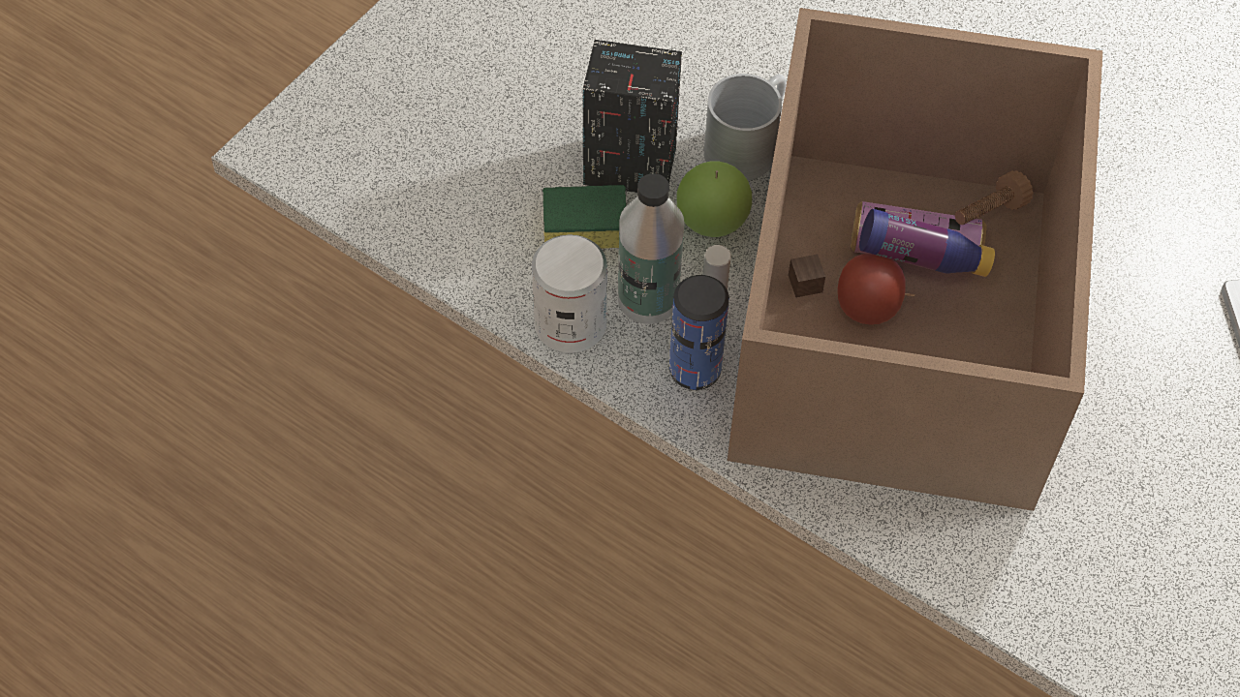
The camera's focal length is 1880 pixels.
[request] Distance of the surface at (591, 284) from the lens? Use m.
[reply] 1.82 metres
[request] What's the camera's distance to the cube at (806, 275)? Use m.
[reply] 1.92 metres
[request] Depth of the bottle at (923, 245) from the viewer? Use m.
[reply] 1.86 metres
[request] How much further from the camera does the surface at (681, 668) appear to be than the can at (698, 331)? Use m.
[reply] 0.70 metres
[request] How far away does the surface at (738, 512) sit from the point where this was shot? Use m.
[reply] 2.61 metres
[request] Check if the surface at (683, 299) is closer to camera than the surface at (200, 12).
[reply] yes
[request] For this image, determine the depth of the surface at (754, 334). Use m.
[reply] 1.66 metres
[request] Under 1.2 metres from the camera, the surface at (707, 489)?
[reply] no
